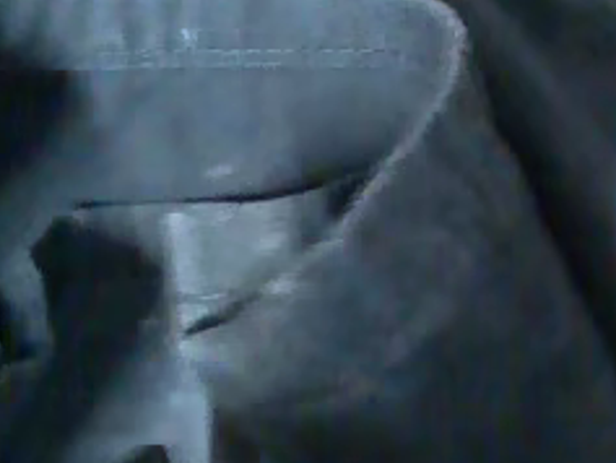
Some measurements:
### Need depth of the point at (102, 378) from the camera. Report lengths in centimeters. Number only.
14.8

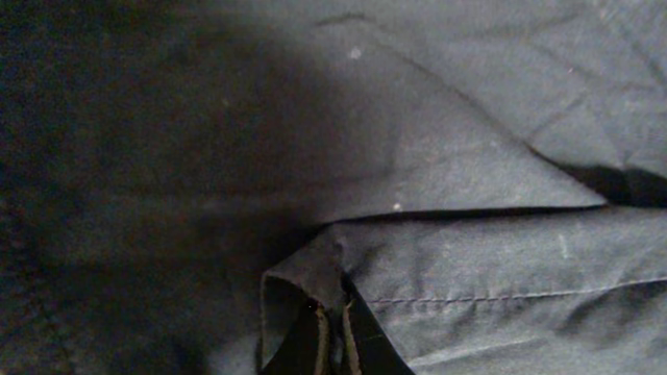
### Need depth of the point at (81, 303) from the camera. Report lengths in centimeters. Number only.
8.1

